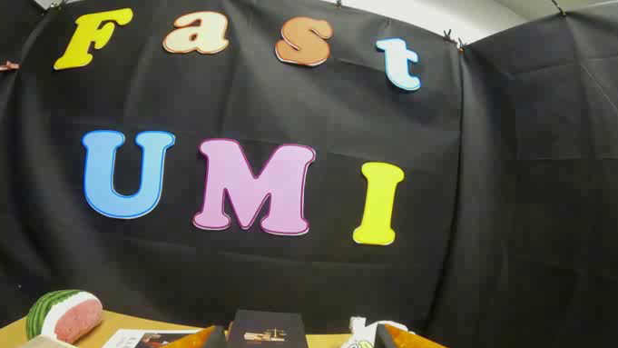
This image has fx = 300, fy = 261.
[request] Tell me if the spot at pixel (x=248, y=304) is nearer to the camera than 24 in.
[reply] Nope.
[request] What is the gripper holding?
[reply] Nothing, it looks empty
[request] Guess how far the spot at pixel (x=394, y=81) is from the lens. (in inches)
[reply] 44.4
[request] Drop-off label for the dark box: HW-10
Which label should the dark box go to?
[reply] The dark box should go to HW-10.
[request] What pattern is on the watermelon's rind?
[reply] Stripes
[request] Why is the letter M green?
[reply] The letter M is not green; it is light purple.
